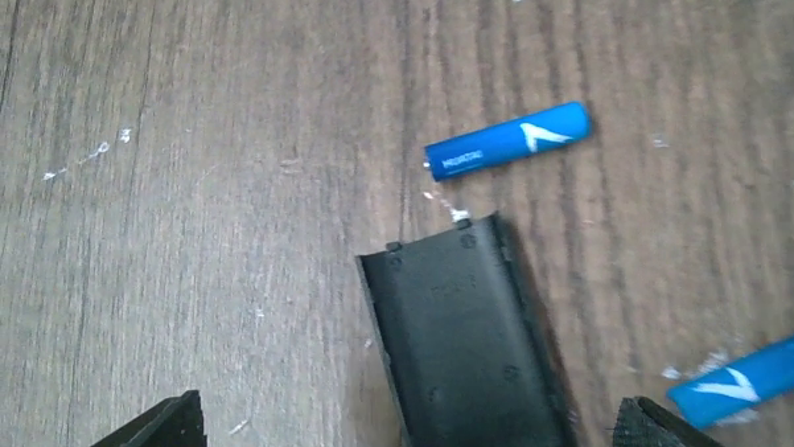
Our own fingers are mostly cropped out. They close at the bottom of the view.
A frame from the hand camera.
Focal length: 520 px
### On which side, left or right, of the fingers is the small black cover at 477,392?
Should be right.

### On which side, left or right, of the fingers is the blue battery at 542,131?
Should be right.

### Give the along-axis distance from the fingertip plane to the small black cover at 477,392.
The small black cover at 477,392: 3.2 cm.

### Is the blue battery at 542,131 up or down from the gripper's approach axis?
Move the gripper up.

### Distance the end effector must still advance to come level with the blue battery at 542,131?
About 6.2 cm.

